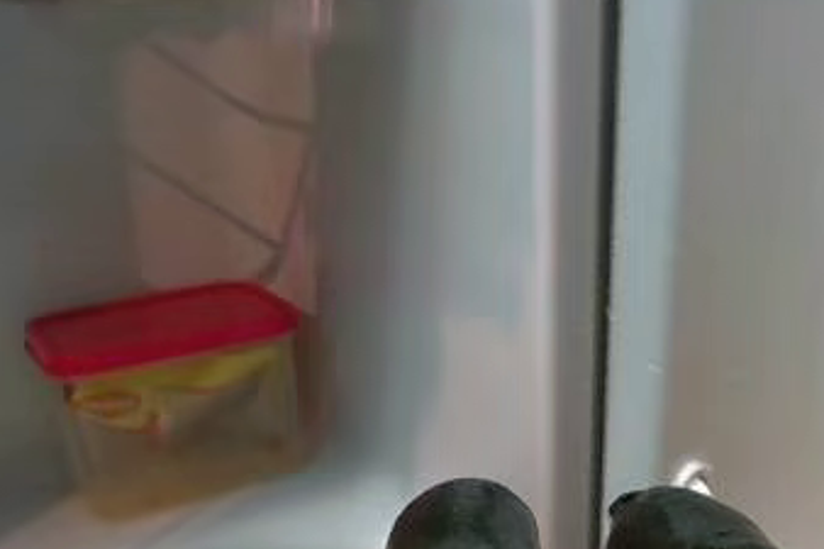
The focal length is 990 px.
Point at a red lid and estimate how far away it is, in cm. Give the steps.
Pixel: (159, 325)
Endpoints: (31, 352), (285, 302)
Size in the image = √((285 - 31)² + (352 - 302)²) = 259 px
Real size ≈ 9.9 cm
Distance from the camera = focal length × real size / size in the image = 990 × 9.9 / 259 = 37.8 cm
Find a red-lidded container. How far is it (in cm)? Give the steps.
Pixel: (176, 379)
Endpoints: (64, 421), (293, 364)
Size in the image = √((293 - 64)² + (421 - 364)²) = 236 px
Real size ≈ 9.1 cm
Distance from the camera = focal length × real size / size in the image = 990 × 9.1 / 236 = 38.2 cm
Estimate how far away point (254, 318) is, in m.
0.389
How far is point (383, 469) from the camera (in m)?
0.355
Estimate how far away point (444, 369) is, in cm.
31.2
